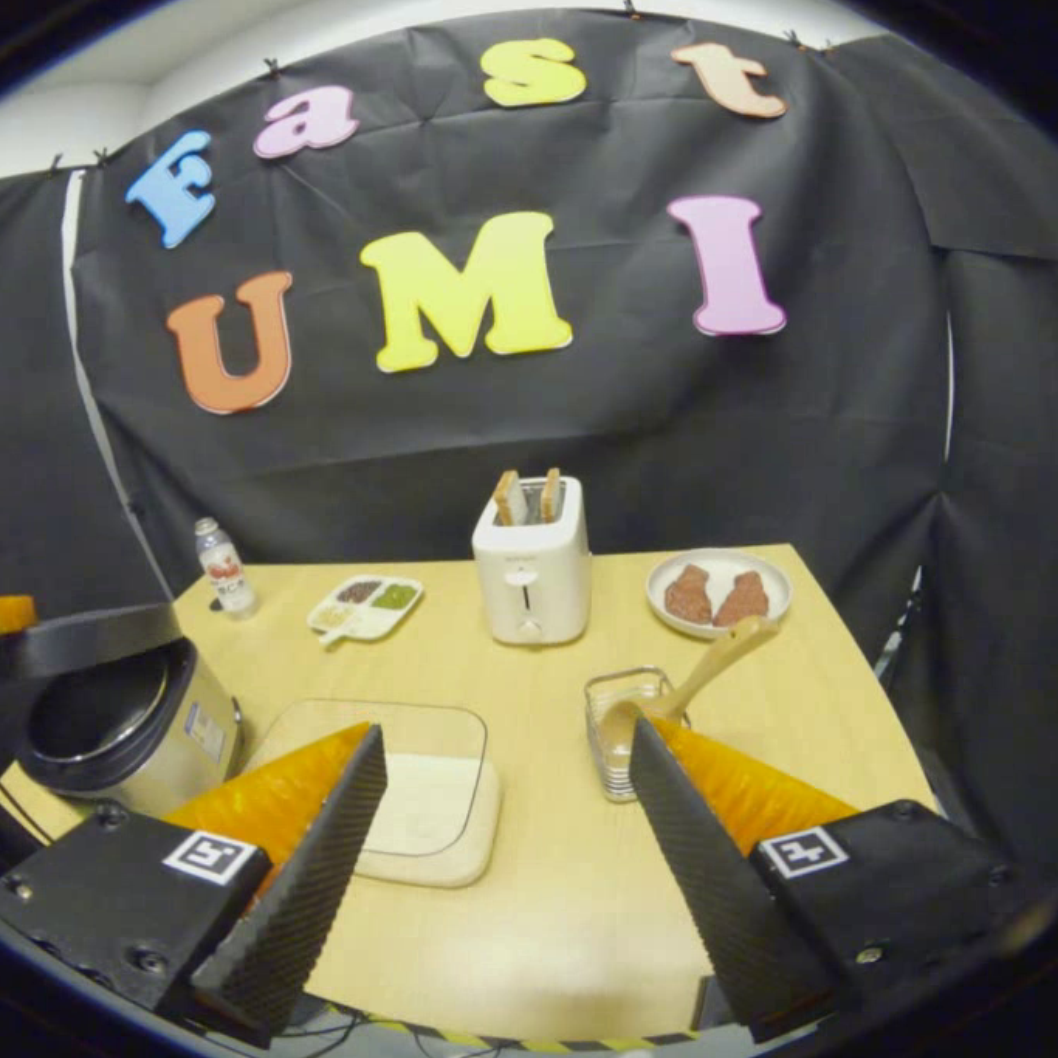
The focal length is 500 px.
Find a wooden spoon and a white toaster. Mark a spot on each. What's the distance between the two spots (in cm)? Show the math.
Wooden spoon: pixel (744, 638), depth ≈ 31.6 cm
White toaster: pixel (530, 556), depth ≈ 55.2 cm
Gap across the image ≈ 14.9 cm
Depth gap = 55.2 - 31.6 = 23.6 cm
Total distance = √(gap across the image² + depth gap²) = √(14.9² + 23.6²) = 27.9 cm
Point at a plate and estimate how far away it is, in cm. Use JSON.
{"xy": [722, 561], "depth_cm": 68.9}
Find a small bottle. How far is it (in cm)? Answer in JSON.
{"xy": [214, 546], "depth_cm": 71.7}
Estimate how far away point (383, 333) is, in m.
0.83
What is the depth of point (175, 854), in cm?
5.6
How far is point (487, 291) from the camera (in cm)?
78.2
